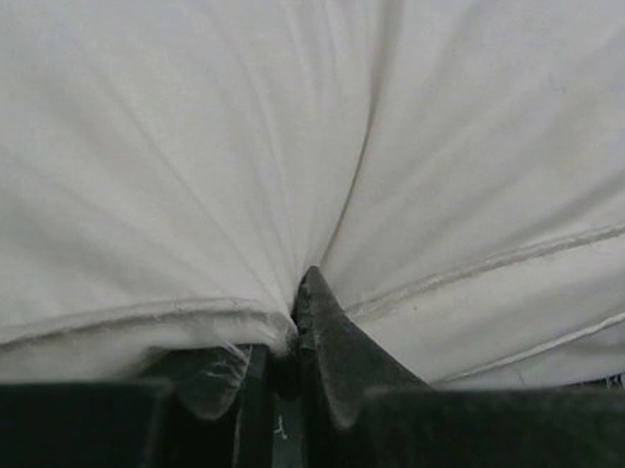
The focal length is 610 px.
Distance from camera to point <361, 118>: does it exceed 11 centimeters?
Yes.

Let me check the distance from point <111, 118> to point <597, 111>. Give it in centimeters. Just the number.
15.2

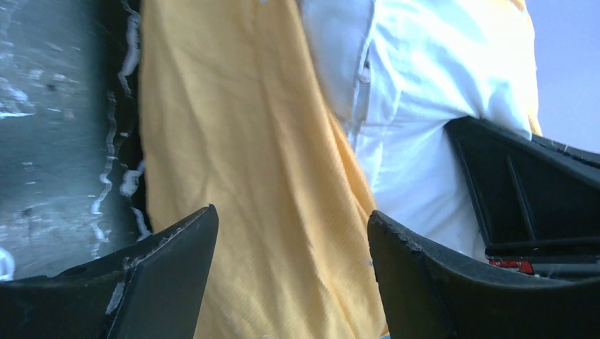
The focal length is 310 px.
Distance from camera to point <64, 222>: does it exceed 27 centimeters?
No.

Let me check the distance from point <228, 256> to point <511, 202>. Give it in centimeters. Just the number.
17.3

